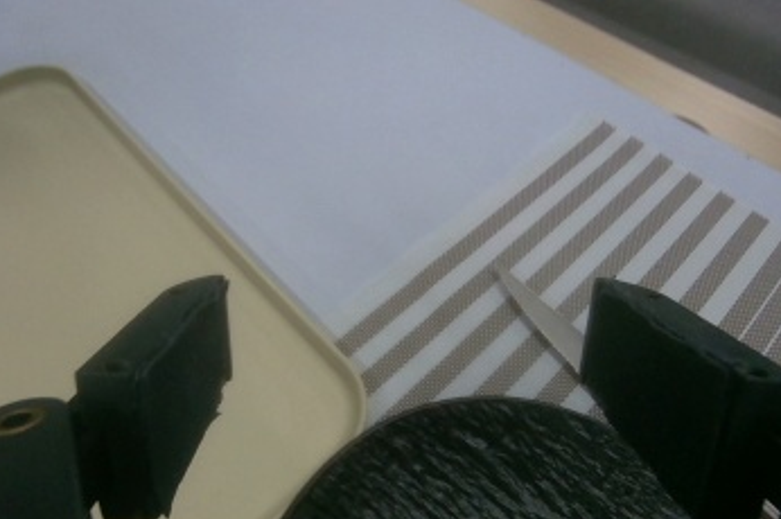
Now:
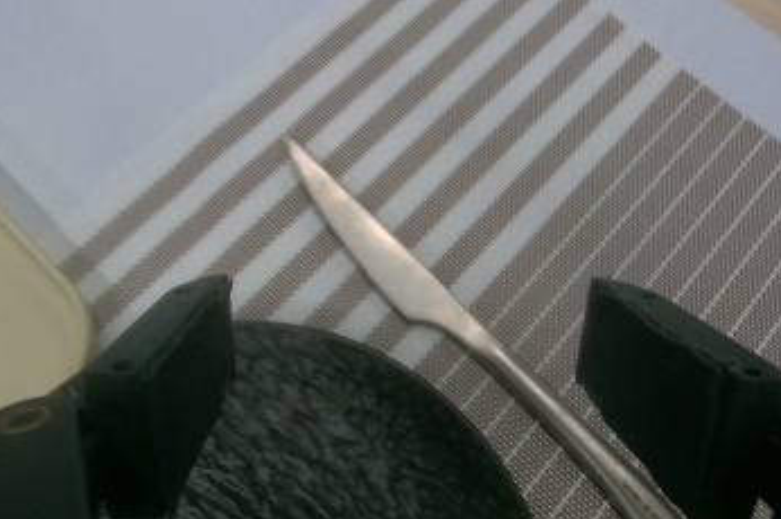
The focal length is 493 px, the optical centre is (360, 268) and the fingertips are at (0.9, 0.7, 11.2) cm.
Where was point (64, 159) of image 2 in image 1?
[324, 272]
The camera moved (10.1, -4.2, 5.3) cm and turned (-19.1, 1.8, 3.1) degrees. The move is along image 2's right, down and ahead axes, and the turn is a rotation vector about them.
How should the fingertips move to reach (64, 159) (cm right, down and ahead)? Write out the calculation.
In image 1: (324, 272)
Lens distortion: small
Corrected for the turn = (324, 272) rotated by (19.1, -1.8, -3.1) degrees = (301, 104)
Parallax in x = 301 - 64 = 237 px
Pixels from centre = 301 - 360 = -59 px
Depth = (focal length · move right - pixels from centre · move ahead) / parallax = (493 · 10.1 - (-59) · 5.3) / 237 = (4979.3 - (-312.7)) / 237 = 5292 / 237 = 22.3 cm
Right of the camera = (x - centre x) · depth / focal length = (64 - 360) · 22.3 / 493 = -13.4 cm
Down from the camera = (y - centre y) · depth / focal length = (159 - 268) · 22.3 / 493 = -4.9 cm
Offset = (right, down, depth) - fingertips = (-13.4, -4.9, 22.3) - (0.9, 0.7, 11.2) = (-14.3, -5.6, 11.1) cm
Is that point where the fingertips would close? no
